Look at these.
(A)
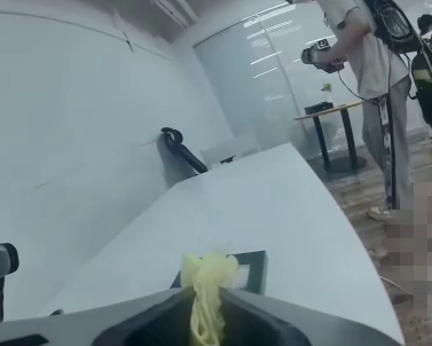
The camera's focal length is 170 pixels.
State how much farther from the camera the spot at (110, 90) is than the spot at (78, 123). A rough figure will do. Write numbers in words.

twenty-eight centimetres

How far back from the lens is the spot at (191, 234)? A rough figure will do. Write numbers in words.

thirty-two centimetres

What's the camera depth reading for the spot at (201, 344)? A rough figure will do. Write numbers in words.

seven centimetres

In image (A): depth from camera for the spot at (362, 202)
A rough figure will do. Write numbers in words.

one hundred eighteen centimetres

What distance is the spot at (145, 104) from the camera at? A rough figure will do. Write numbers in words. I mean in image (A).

one hundred thirty-six centimetres

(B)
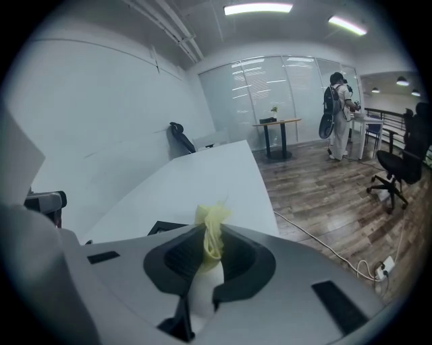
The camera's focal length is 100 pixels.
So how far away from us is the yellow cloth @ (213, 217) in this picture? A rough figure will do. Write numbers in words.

ten centimetres

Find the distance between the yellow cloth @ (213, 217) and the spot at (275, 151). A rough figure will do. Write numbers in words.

two hundred fifty-two centimetres

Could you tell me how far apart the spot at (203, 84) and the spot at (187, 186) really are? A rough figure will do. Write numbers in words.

two hundred seventy-seven centimetres

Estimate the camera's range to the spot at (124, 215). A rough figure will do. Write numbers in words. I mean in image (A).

eighty-four centimetres

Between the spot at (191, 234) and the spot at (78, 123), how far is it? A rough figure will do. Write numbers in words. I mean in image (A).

ninety-one centimetres

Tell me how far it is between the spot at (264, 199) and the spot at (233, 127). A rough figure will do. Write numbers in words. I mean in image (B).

two hundred fifty-one centimetres

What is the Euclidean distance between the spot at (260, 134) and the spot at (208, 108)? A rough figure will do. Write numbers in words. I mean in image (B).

one hundred forty-two centimetres

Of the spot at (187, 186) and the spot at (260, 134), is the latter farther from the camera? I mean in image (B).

yes

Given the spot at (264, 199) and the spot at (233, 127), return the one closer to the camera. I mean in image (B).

the spot at (264, 199)

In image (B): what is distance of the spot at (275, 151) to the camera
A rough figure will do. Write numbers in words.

two hundred thirteen centimetres

